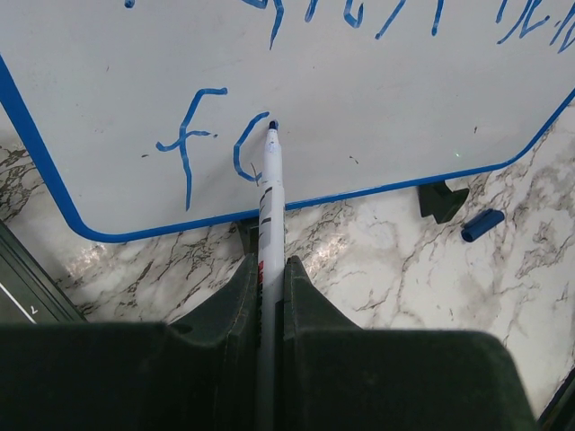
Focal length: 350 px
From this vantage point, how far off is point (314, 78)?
Depth: 14.6cm.

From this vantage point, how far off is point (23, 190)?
Depth: 17.5cm.

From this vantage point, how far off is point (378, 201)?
Depth: 25.8cm.

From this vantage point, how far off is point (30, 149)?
Depth: 12.3cm.

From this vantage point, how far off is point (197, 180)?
Depth: 16.5cm.

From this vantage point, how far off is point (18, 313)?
Depth: 15.4cm.

